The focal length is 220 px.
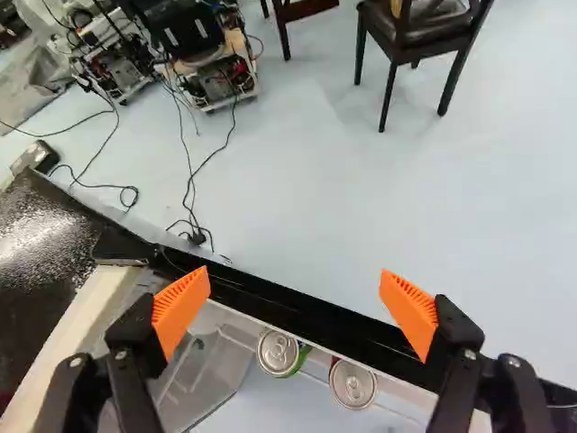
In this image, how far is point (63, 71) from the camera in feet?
6.69

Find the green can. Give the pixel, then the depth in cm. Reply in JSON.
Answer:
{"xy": [279, 354], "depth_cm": 25.3}

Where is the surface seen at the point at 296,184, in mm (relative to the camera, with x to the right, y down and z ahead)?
(-5, -232, 1217)

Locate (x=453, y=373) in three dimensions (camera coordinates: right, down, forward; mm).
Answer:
(69, 65, 94)

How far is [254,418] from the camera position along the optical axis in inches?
33.22

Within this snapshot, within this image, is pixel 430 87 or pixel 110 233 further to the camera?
pixel 430 87

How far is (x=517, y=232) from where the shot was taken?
91.9 cm

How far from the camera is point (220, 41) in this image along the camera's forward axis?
112.2cm

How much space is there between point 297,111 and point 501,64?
128.0cm

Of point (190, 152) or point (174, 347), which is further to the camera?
point (190, 152)

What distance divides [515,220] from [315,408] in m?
1.16

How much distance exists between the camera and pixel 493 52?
131.0 centimetres

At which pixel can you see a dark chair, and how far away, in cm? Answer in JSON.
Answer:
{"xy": [415, 36], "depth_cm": 80.6}

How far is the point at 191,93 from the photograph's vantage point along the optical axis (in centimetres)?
143.5

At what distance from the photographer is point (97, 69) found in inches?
61.34

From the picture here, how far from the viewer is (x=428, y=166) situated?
3.643 feet

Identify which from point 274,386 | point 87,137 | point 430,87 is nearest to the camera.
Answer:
point 274,386

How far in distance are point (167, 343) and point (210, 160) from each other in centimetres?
145.9

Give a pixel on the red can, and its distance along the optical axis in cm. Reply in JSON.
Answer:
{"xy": [353, 385], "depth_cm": 27.1}

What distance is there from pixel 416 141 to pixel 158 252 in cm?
132.6
